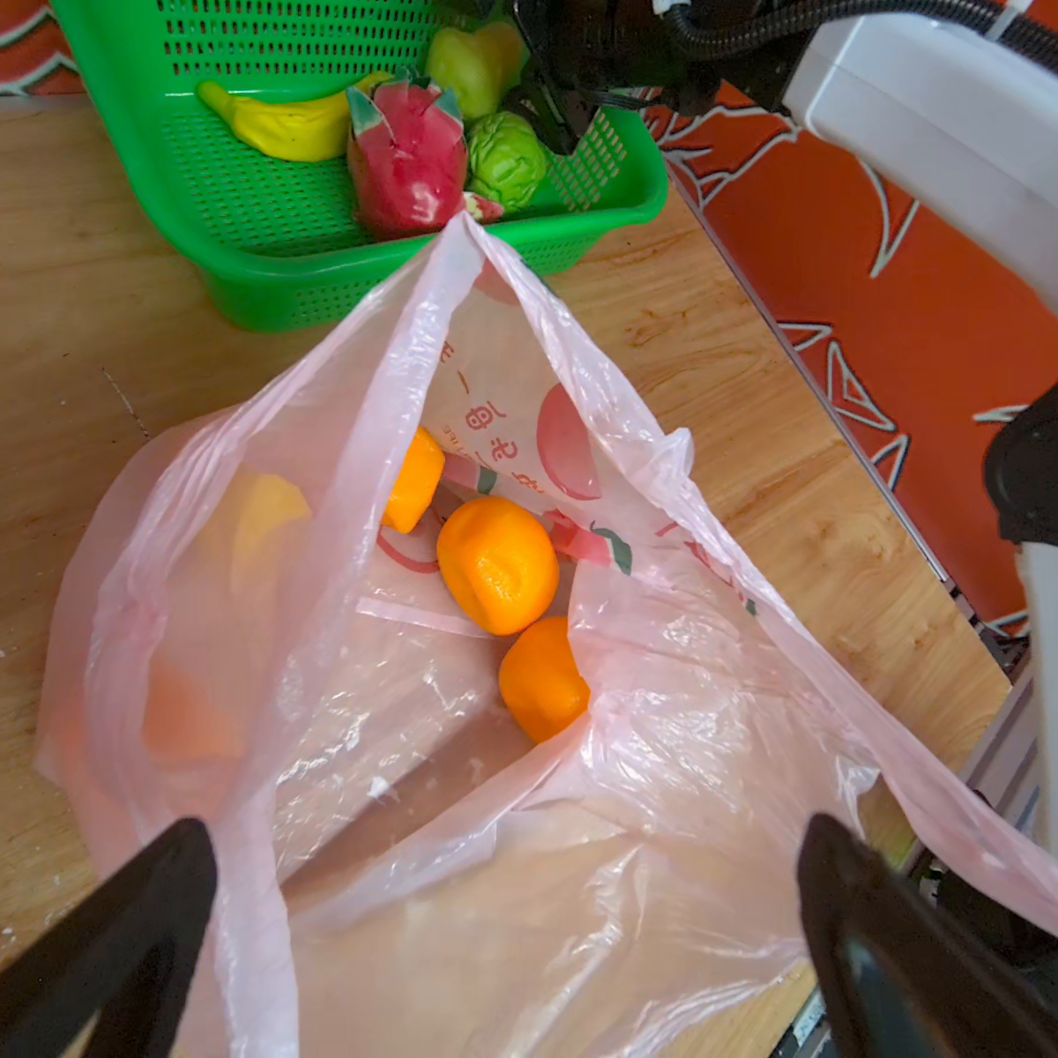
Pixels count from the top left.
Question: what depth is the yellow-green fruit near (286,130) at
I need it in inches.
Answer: 17.0 inches

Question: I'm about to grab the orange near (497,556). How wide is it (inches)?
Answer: 2.5 inches

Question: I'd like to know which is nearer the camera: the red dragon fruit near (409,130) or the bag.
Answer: The bag

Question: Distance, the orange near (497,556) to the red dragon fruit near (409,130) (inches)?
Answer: 10.9 inches

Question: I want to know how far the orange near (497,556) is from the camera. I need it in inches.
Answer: 13.0 inches

